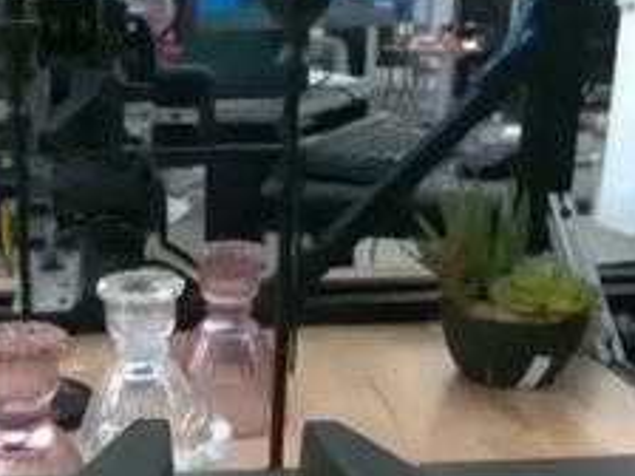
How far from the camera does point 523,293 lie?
51.5 cm

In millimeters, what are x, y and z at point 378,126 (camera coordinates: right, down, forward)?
(55, -110, 949)

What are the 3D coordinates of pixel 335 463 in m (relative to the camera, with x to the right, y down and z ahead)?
(0.001, 0.022, 0.092)

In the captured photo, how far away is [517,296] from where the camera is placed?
513 millimetres

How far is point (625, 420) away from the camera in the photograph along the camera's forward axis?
0.502 metres

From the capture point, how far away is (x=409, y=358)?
559 mm

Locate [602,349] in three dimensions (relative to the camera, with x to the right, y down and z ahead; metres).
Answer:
(0.160, 0.066, 0.560)

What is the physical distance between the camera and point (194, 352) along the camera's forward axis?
43.2 centimetres

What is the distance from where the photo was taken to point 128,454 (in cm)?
9.1

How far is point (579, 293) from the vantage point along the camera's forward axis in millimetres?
516

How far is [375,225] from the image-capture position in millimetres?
642

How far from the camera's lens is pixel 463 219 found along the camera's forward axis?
1.798 feet

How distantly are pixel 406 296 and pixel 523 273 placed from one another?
4.38 inches

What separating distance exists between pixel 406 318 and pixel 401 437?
158 mm
